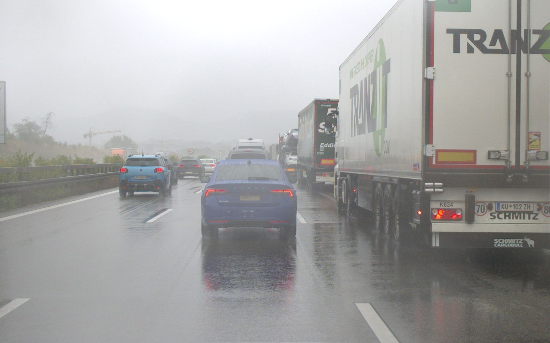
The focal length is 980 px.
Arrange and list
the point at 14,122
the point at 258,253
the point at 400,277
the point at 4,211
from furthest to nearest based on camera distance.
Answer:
the point at 14,122 > the point at 4,211 > the point at 258,253 > the point at 400,277

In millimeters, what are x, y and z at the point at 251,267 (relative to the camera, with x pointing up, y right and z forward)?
(-1704, -370, 16977)

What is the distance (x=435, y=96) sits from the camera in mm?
13190

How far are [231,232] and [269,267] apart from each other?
0.91 metres

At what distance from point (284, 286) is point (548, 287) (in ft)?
48.2

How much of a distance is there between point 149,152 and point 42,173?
5.64m

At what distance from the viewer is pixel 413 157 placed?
1324 centimetres

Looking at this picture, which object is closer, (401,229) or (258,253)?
(401,229)

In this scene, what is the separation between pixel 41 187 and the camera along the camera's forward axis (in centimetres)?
3131

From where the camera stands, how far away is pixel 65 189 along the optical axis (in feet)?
116

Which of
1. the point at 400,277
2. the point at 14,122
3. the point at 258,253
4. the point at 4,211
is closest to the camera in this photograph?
the point at 400,277

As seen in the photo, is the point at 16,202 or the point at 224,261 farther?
the point at 16,202

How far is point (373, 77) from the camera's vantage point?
13.2 metres

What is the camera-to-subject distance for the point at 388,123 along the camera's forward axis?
13.3 meters

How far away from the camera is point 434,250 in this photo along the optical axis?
13130 mm

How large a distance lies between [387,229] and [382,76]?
6.77 feet

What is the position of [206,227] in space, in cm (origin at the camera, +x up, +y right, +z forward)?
(-103, -116, 1697)

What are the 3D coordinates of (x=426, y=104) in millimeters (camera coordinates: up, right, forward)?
(856, 2070, 13226)

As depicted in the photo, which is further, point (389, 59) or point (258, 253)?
point (258, 253)

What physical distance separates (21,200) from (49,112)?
359 cm

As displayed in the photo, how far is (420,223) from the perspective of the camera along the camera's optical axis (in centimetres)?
1312

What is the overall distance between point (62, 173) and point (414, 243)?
2005cm

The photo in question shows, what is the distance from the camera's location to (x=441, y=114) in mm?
13168
